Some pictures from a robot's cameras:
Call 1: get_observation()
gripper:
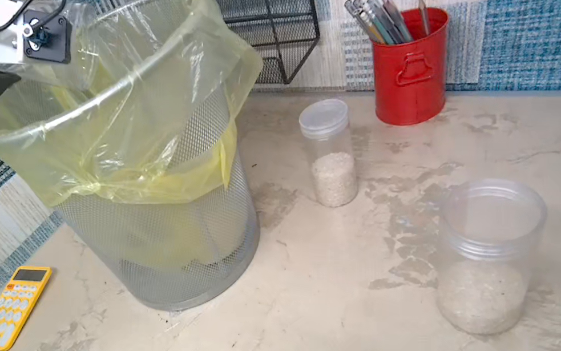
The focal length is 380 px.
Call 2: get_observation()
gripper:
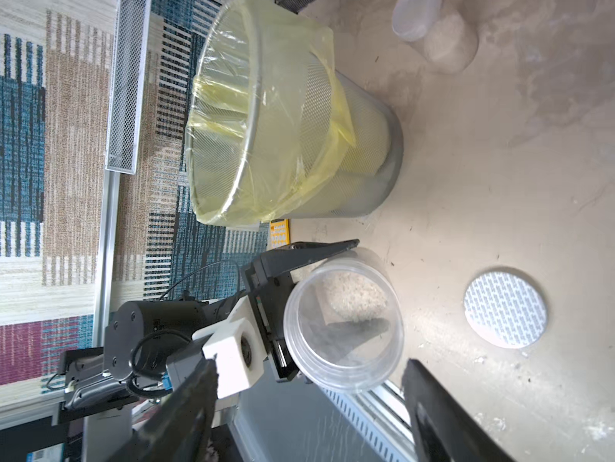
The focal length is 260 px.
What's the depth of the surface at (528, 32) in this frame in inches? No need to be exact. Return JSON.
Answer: {"value_in": 12}
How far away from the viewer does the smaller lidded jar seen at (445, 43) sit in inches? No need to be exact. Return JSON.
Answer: {"value_in": 13}
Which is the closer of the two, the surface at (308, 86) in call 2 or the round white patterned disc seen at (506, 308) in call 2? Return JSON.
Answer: {"value": "surface at (308, 86) in call 2"}
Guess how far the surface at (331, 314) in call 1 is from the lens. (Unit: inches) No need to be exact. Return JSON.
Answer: {"value_in": 17}
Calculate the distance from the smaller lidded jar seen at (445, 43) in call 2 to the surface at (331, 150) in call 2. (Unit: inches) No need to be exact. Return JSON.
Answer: {"value_in": 8}
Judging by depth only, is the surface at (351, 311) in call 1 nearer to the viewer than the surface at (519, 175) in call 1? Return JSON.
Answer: {"value": true}
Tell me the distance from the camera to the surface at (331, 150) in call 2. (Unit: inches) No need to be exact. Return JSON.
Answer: {"value_in": 12}
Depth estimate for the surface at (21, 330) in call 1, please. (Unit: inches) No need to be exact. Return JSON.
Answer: {"value_in": 20}
